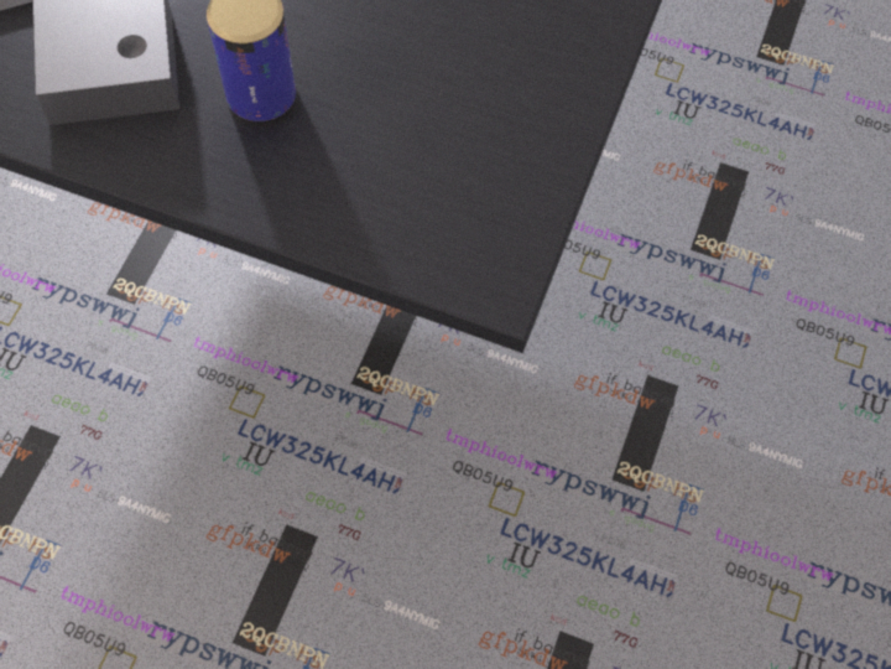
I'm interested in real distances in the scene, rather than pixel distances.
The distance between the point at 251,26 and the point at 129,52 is 162 mm.
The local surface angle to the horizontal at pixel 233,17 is 0°.
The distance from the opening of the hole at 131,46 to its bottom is 14 mm.
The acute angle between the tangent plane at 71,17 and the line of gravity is 90°.
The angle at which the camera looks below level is 65°.
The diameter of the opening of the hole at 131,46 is 28 mm.
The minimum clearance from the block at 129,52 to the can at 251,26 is 45 mm.
